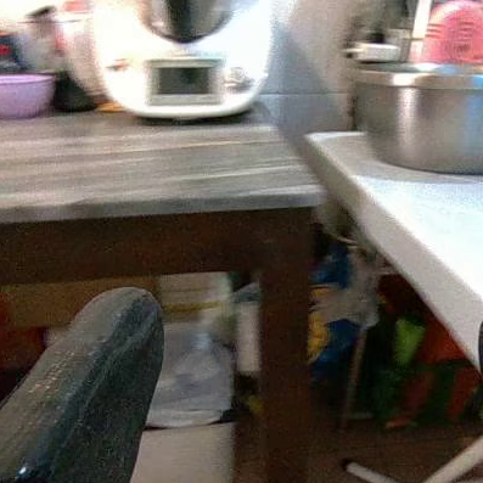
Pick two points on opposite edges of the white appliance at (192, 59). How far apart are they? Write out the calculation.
Physical span ≈ 28.3 cm
Edges: (94, 59), (269, 59)
Span in pixels = 269 - 94 = 175 px
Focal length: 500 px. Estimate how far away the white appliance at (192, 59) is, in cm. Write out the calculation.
Depth = focal length · physical span / span in pixels = 500 · 28.3 / 175 = 80.9 cm
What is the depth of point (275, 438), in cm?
67.9
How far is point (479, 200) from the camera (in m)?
0.464
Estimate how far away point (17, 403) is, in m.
0.064
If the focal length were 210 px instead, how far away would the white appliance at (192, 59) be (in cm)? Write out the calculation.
Depth = focal length · physical span / span in pixels = 210 · 28.3 / 175 = 34.0 cm
